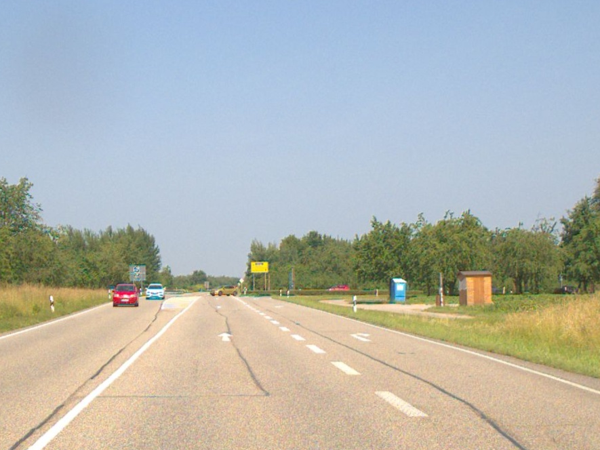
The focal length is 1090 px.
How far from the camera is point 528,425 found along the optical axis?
1235 cm

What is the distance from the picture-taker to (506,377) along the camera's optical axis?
743 inches

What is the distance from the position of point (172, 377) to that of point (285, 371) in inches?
98.4

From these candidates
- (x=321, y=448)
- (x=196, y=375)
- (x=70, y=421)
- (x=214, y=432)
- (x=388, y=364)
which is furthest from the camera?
(x=388, y=364)

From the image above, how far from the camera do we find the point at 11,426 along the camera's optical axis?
1207 centimetres

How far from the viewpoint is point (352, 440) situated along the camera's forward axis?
1110cm

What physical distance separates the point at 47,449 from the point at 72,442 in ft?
1.83

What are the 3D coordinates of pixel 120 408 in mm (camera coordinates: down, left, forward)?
(2246, 2303, 13831)

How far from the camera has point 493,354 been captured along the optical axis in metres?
24.7

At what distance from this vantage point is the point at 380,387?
55.9ft

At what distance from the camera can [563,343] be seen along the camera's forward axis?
87.1 ft

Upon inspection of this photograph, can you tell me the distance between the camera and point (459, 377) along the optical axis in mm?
18998

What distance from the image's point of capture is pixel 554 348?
2539cm

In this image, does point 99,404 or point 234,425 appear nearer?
point 234,425

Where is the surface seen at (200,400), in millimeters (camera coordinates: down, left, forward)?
(2293, 1365, 14818)

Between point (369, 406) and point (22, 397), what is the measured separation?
16.4 feet

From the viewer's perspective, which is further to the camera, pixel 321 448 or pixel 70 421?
pixel 70 421

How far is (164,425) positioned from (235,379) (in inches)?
238

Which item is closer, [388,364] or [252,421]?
[252,421]

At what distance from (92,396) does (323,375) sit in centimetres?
511

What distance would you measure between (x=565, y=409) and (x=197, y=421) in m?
4.74

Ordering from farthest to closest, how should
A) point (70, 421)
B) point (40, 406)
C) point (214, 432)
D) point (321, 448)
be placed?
point (40, 406)
point (70, 421)
point (214, 432)
point (321, 448)

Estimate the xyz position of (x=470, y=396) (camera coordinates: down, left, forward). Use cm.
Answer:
(233, -243, 1567)
